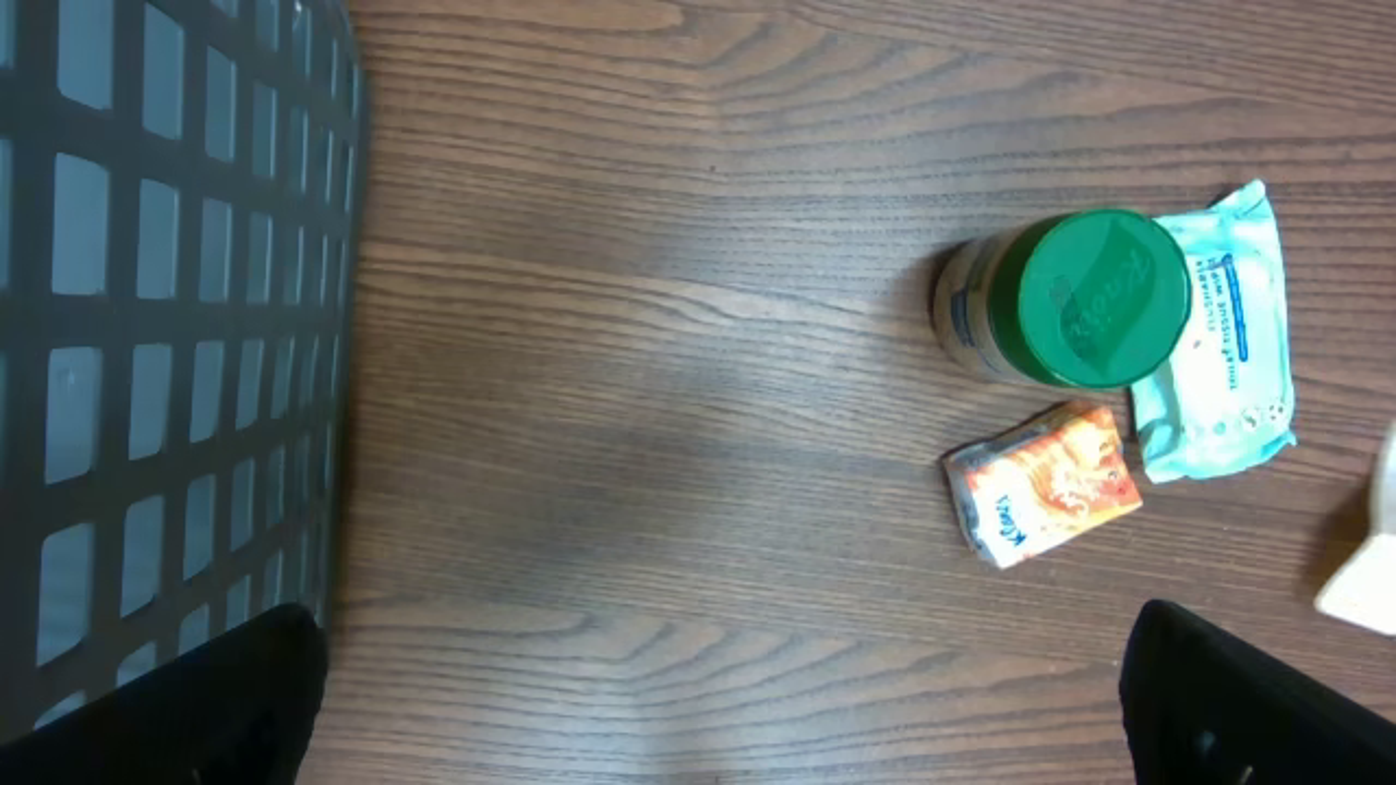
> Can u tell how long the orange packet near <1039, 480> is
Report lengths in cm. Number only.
7.8
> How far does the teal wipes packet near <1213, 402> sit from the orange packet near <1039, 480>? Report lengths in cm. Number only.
8.8
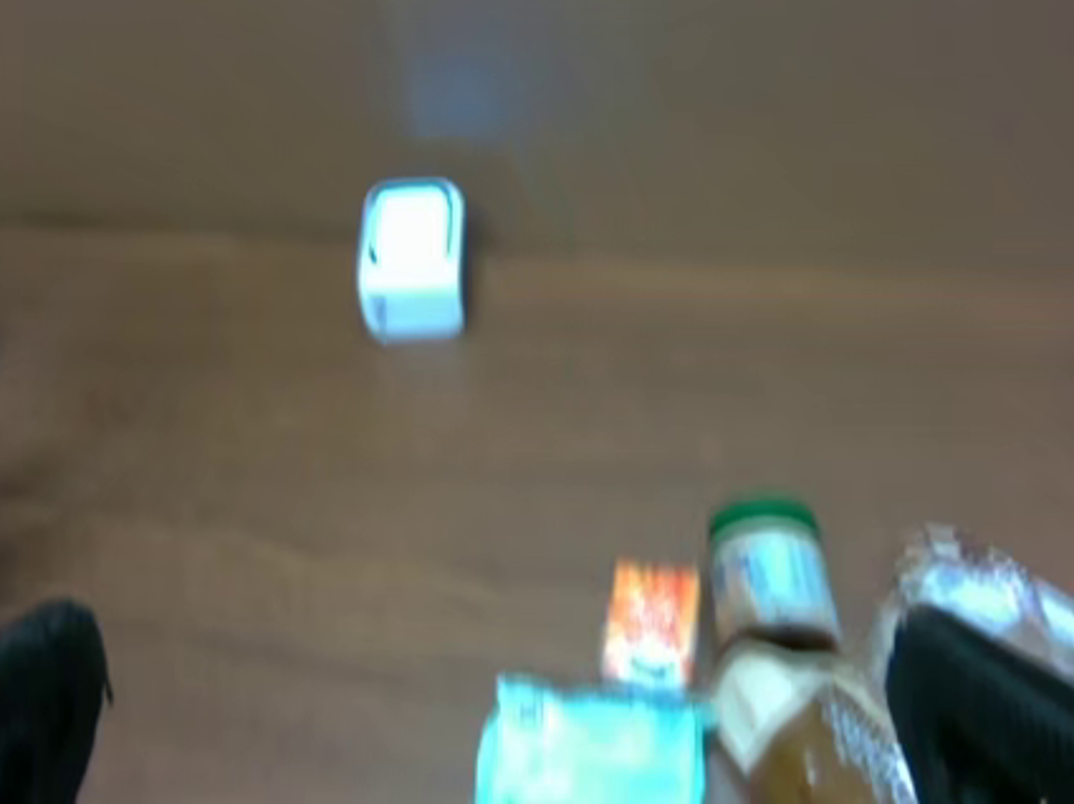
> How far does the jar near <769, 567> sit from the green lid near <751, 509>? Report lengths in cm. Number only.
4.2
